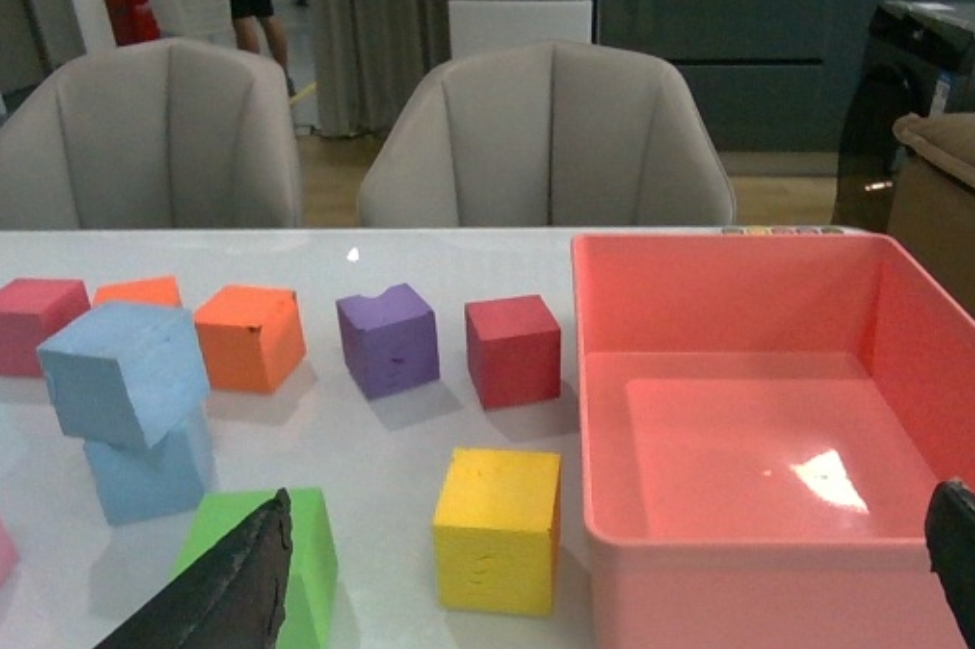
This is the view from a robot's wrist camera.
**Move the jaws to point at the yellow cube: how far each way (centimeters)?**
left 1.7 centimetres, down 20.0 centimetres

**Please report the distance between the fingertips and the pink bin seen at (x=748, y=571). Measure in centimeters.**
about 24.0 centimetres

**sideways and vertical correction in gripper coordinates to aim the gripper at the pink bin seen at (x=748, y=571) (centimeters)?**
right 8.6 centimetres, down 16.9 centimetres

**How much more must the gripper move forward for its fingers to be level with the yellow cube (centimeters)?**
about 20.1 centimetres

